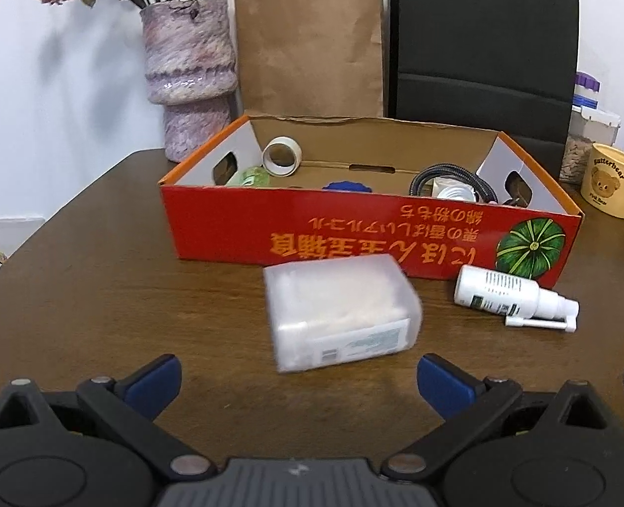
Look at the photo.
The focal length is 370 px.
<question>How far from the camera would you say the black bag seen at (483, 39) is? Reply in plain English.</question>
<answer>The black bag seen at (483, 39) is at a depth of 373 millimeters.</answer>
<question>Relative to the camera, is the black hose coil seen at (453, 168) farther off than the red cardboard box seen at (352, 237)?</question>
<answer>yep</answer>
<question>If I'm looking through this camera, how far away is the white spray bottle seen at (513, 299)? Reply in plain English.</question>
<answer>Along the camera's viewing axis, the white spray bottle seen at (513, 299) is 228 millimeters out.</answer>
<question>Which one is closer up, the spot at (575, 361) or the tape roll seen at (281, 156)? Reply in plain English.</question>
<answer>Between the spot at (575, 361) and the tape roll seen at (281, 156), the one that comes first in depth is the spot at (575, 361).</answer>
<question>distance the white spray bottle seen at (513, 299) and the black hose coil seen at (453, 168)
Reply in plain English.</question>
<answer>The black hose coil seen at (453, 168) lies at a distance from the white spray bottle seen at (513, 299) of about 175 millimeters.</answer>
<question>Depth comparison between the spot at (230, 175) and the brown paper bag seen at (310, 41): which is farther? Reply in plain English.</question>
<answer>Of the spot at (230, 175) and the brown paper bag seen at (310, 41), the more distant from the viewpoint is the brown paper bag seen at (310, 41).</answer>
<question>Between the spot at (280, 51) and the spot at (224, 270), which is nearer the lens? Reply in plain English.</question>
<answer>Out of the spot at (224, 270) and the spot at (280, 51), closest to the camera is the spot at (224, 270).</answer>
